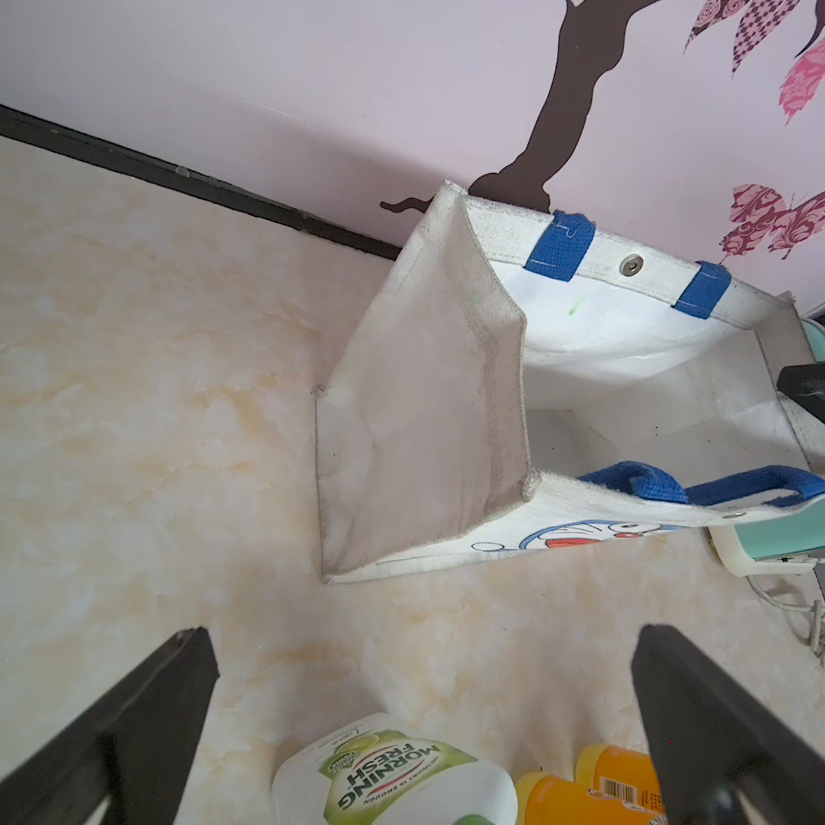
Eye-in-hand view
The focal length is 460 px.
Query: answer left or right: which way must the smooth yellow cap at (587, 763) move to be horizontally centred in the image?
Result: Left.
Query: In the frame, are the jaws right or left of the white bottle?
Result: Right.
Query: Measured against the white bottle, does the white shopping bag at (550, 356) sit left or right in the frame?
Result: Right.
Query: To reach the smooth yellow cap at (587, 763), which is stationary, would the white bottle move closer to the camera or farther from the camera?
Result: Farther.
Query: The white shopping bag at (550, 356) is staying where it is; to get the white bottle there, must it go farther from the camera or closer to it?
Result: Farther.
